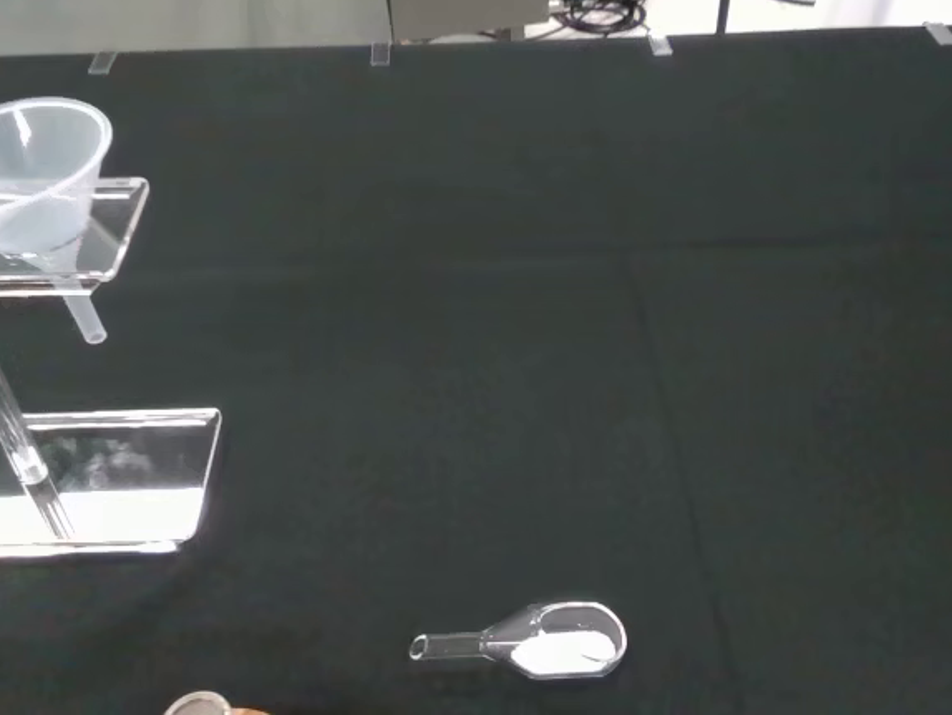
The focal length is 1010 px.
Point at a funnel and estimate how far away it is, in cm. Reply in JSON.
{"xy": [38, 150], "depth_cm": 47.3}
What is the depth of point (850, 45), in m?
0.983
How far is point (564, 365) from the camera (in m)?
0.660
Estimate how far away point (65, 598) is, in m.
0.532
